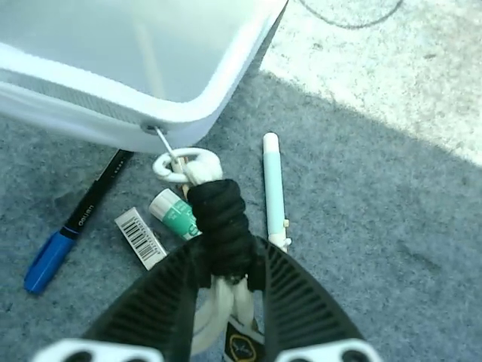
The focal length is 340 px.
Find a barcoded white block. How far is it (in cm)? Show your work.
Location: (141, 237)
Edge pixels: (130, 245), (151, 230)
Apparent size = sqrt((151 - 130)^2 + (245 - 230)^2) = 26 px
Actual size ≈ 1.6 cm
Depth = focal length * actual size / apparent size = 340 * 1.6 / 26 = 20.9 cm
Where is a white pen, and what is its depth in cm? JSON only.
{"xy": [273, 188], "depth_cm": 23.5}
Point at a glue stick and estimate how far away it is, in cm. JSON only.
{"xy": [175, 214], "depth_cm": 21.9}
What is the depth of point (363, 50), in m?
0.269
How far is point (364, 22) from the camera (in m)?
0.273
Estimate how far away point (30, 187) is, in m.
0.235
